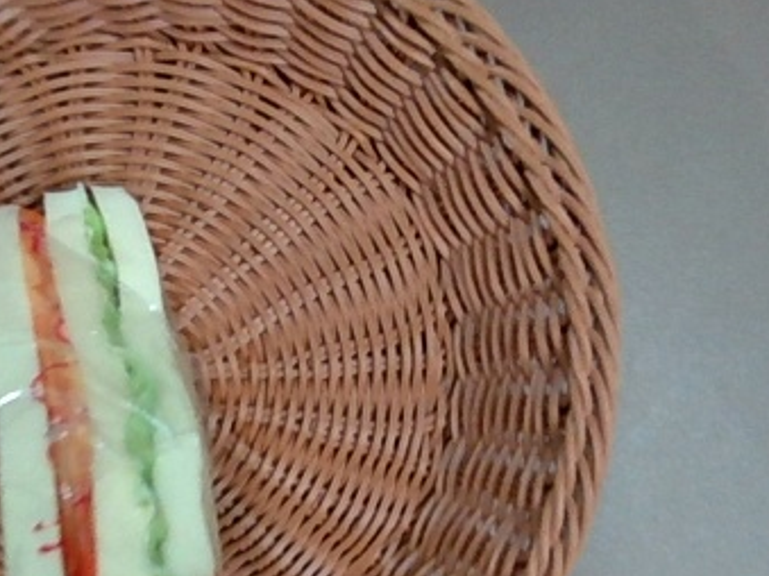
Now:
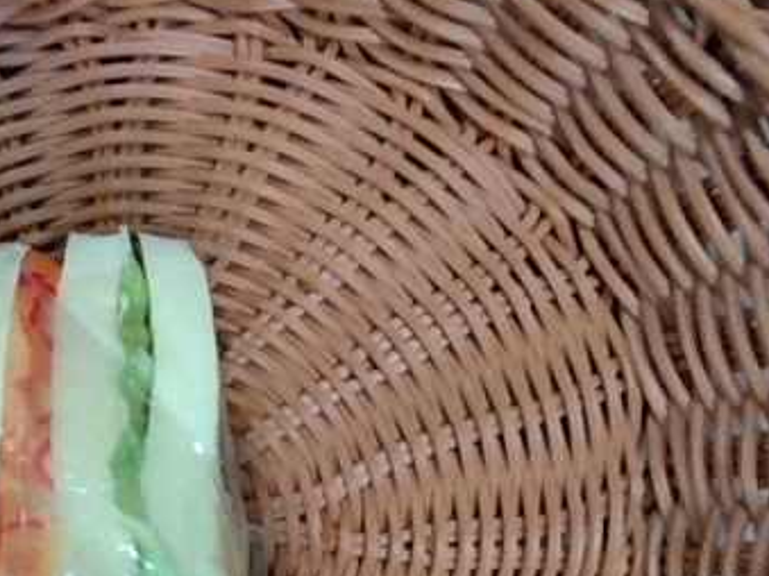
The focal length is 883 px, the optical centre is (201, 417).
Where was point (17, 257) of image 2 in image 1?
[14, 212]
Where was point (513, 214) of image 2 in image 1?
[332, 139]
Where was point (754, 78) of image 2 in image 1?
[439, 41]
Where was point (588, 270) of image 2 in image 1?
[386, 169]
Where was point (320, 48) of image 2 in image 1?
[190, 49]
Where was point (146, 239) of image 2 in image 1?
[96, 190]
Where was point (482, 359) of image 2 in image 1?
[325, 237]
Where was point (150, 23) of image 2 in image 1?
[77, 48]
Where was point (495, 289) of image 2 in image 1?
[327, 190]
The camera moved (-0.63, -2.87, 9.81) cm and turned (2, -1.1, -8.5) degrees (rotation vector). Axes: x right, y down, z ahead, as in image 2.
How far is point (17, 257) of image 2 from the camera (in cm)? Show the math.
In image 1: (14, 212)
Lens distortion: small
Without the rotation = (14, 212) rotated by (-2, 1.1, 8.5) degrees = (63, 221)
Shift in x = 63 - 17 = 46 px
Pixels from centre = 63 - 201 = -138 px
Depth = (focal length * move right - pixels from centre * move ahead) / shift = (883 * (-0.63) - (-138) * 9.81) / 46 = (-556.29 - (-1353.78)) / 46 = 797.49 / 46 = 17.3 cm
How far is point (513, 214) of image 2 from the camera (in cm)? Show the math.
In image 1: (332, 139)
Lens distortion: small
Without the rotation = (332, 139) rotated by (-2, 1.1, 8.5) degrees = (385, 195)
Shift in x = 385 - 513 = -128 px
Pixels from centre = 385 - 201 = 184 px
Depth = (focal length * move right - pixels from centre * move ahead) / shift = (883 * (-0.63) - 184 * 9.81) / (-128) = (-556.29 - 1805.04) / (-128) = -2361.33 / (-128) = 18.4 cm
